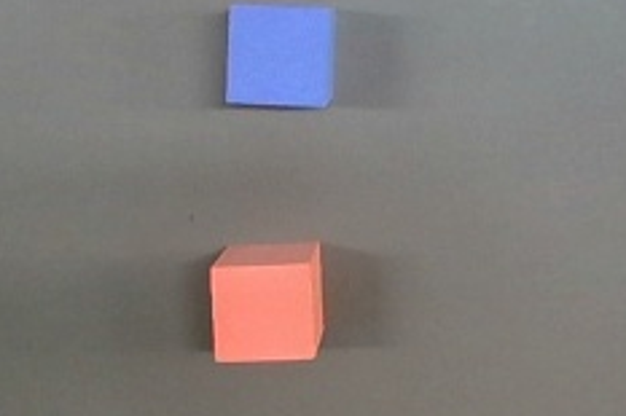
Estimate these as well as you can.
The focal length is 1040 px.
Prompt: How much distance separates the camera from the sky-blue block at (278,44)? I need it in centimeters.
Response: 63.1 centimetres

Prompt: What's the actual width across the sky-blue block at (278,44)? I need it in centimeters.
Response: 6.2 centimetres

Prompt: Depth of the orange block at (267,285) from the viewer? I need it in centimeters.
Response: 64.4 centimetres

